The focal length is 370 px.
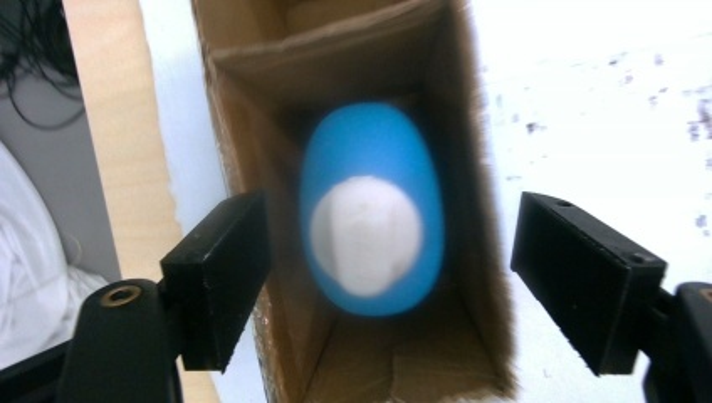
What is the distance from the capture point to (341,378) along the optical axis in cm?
17.4

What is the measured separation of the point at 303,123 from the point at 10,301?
49.51 inches

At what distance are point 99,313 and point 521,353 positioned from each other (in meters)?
0.308

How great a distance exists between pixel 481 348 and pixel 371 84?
0.499ft

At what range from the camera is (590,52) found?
10.84 inches

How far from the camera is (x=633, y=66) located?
10.72 inches

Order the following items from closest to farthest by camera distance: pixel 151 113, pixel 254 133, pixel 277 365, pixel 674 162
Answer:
pixel 277 365 → pixel 254 133 → pixel 674 162 → pixel 151 113

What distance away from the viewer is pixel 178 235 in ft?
1.109

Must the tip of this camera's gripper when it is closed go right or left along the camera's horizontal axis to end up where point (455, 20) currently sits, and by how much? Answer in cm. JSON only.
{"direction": "right", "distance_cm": 2.6}

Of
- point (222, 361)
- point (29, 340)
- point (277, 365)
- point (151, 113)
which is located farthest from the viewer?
point (29, 340)

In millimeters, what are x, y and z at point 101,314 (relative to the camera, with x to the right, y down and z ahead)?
(-43, 19, 61)

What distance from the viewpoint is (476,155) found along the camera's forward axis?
0.135 meters

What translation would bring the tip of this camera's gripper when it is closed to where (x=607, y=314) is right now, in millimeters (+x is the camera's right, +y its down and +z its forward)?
(40, 15, -42)

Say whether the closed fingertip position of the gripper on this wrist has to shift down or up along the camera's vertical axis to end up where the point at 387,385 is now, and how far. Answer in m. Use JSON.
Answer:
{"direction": "down", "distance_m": 0.075}

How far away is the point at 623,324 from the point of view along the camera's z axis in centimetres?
7.0

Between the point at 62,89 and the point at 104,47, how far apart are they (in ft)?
3.164

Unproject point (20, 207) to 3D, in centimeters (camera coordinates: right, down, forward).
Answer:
(-97.2, 1.6, 104.8)

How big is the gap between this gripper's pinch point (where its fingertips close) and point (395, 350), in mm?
101

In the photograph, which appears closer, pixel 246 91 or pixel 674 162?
pixel 246 91

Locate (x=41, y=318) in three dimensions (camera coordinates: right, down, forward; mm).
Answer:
(-887, 328, 1018)

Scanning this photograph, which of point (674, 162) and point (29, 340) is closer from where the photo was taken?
point (674, 162)

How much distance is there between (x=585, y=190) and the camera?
0.920ft

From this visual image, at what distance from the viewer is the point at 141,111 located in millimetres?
335

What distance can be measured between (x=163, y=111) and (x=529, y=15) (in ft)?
1.034

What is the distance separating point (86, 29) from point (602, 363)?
452 mm

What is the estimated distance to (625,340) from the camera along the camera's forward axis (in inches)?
2.80

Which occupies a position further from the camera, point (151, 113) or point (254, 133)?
point (151, 113)
